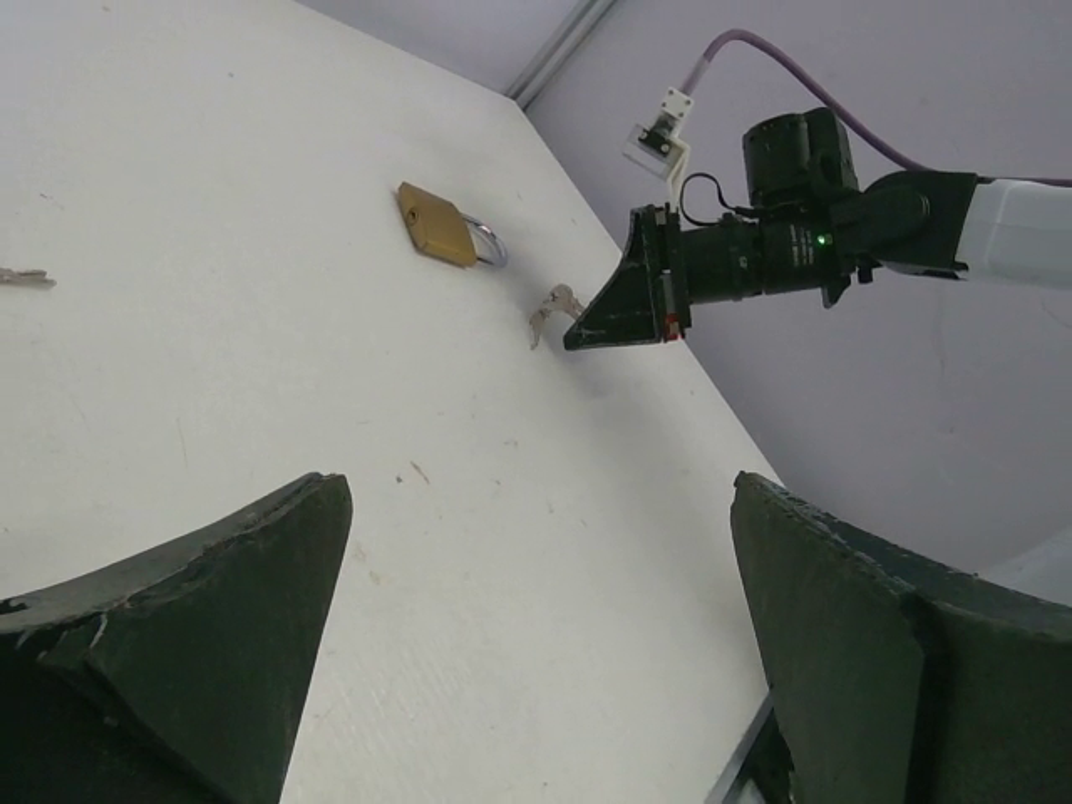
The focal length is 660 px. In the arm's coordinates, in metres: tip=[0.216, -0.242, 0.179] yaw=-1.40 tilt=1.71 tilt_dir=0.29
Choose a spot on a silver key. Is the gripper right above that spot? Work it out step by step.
Silver key: at (560, 300)
Where the gripper would land: (235, 723)
Error right in the image: about 0.132 m
Error up in the image: about 0.397 m
Image right, in the arm's axes = (cos(yaw), sin(yaw)) = (cos(-1.40), sin(-1.40)) = (0.170, -0.985)
Image up, in the arm's axes = (-sin(yaw), cos(yaw)) = (0.985, 0.170)
Move = error right * image right + error up * image up = 0.132 * (0.170, -0.985) + 0.397 * (0.985, 0.170) = (0.413, -0.063) m
New position = tip + move = (0.216, -0.242) + (0.413, -0.063) = (0.629, -0.305) m
Length of the move = sqrt(0.413^2 + (-0.063)^2) = 0.418 m
Lined up (within 0.02 m)? 0.418 >= 0.02, so no
